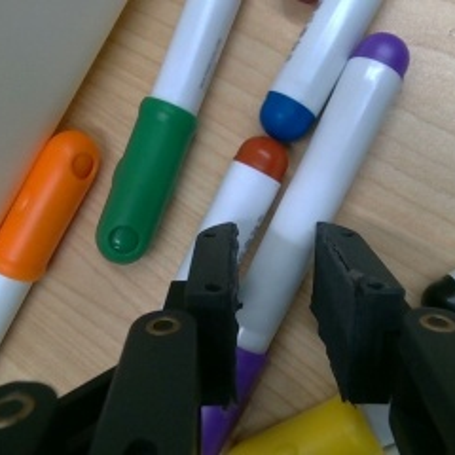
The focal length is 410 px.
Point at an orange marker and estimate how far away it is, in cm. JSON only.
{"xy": [61, 177], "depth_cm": 11.9}
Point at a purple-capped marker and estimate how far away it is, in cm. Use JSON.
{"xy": [370, 80], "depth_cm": 10.5}
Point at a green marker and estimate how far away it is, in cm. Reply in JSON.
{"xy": [146, 171], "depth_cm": 11.4}
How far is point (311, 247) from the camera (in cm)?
11.3
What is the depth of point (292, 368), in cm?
12.0
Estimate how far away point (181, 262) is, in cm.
12.6
